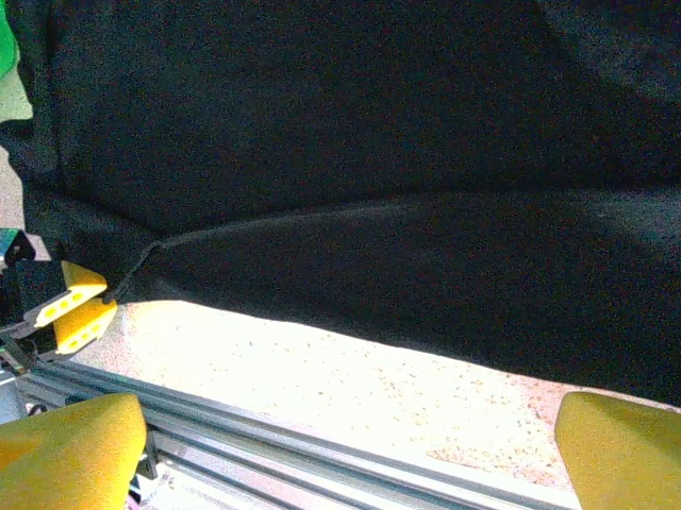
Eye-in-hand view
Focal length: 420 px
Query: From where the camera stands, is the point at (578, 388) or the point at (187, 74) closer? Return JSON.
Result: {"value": "point at (578, 388)"}
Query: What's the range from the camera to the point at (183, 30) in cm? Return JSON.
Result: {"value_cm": 29.5}
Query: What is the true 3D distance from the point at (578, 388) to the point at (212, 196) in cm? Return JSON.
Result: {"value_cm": 26.9}
